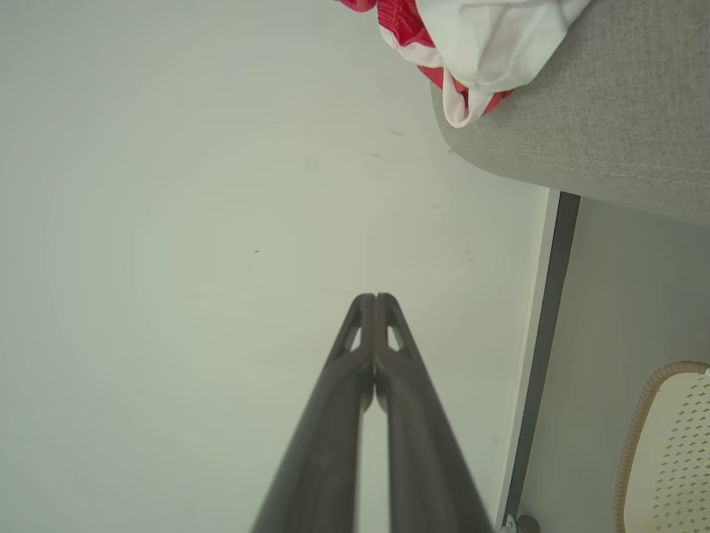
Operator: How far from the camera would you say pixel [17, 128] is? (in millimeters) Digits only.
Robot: 545
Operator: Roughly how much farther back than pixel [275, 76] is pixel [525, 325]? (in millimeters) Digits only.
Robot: 167
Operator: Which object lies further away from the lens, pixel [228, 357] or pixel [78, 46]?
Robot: pixel [228, 357]
